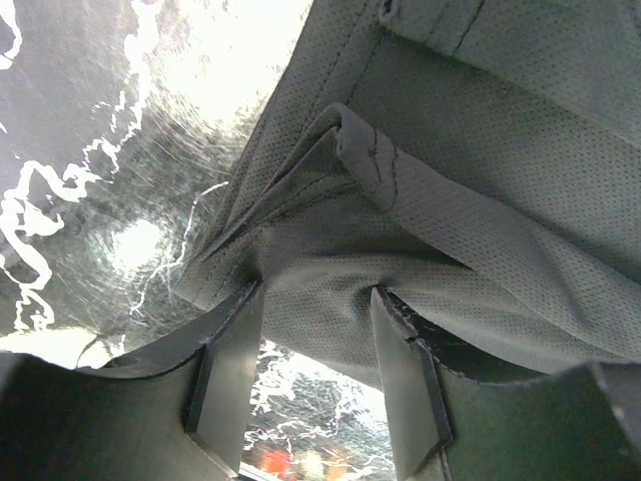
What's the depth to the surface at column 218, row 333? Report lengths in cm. 9.5
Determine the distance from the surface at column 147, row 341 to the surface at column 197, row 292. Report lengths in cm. 6.7
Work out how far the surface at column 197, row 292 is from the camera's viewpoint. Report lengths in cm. 16.4
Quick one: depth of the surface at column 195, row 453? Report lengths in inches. 2.9
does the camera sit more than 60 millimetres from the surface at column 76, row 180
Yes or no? yes
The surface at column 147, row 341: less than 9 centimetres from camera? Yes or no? no
